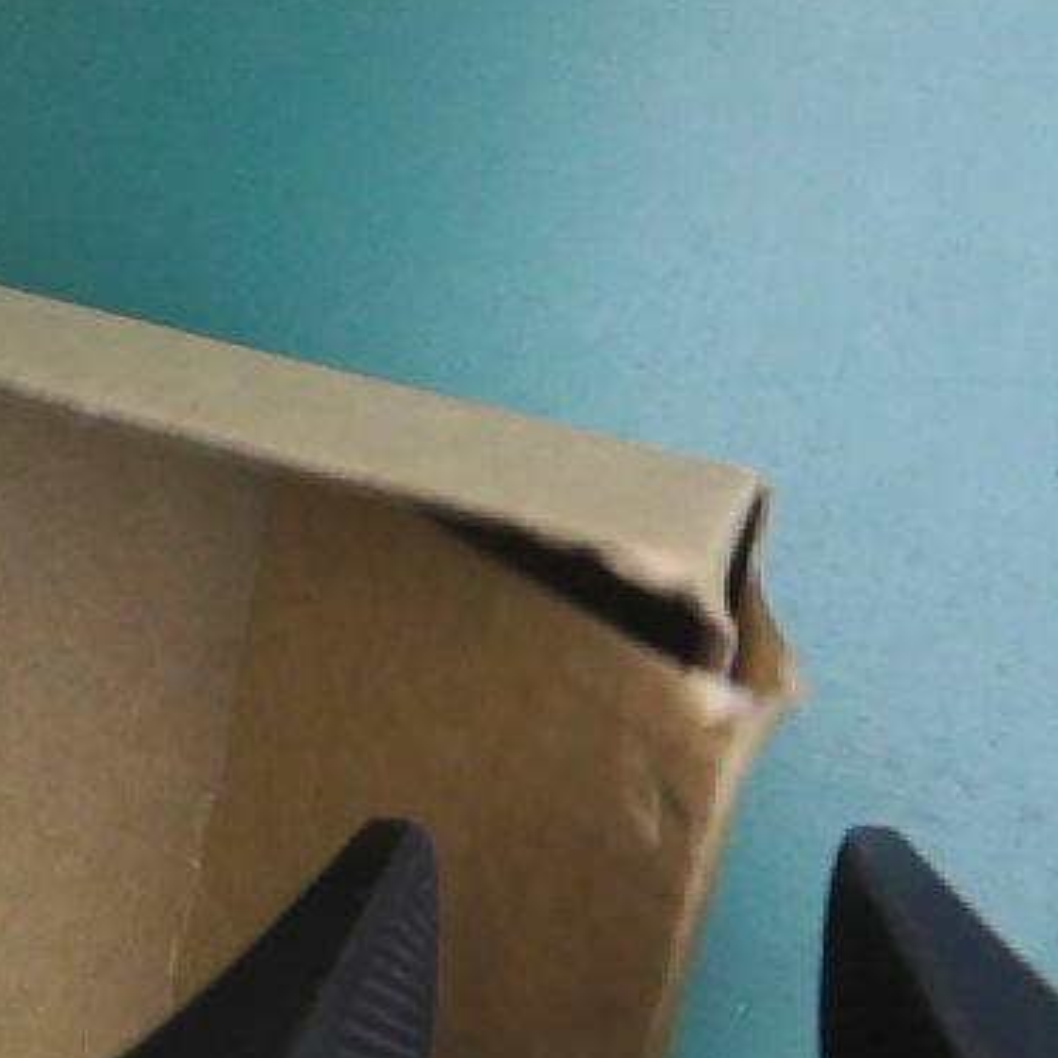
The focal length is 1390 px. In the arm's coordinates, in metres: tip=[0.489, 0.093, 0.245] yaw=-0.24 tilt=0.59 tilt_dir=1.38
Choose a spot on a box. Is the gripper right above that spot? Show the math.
Box: at (103, 609)
Going straight down, the gripper lands at: (643, 898)
Error right in the image ≈ -0.105 m
Error up in the image ≈ 0.054 m
Image right, in the arm's axes = (cos(yaw), sin(yaw)) = (cos(-0.24), sin(-0.24)) = (0.971, -0.238)
Image up, in the arm's axes = (-sin(yaw), cos(yaw)) = (0.238, 0.971)
Move = error right * image right + error up * image up = -0.105 * (0.971, -0.238) + 0.054 * (0.238, 0.971) = (-0.089, 0.077) m
Goal = tip + move = (0.489, 0.093) + (-0.089, 0.077) = (0.400, 0.170) m
Distance to move = sqrt((-0.089)^2 + 0.077^2) = 0.118 m
Lined up (within 0.02 m)? 0.118 >= 0.02, so no
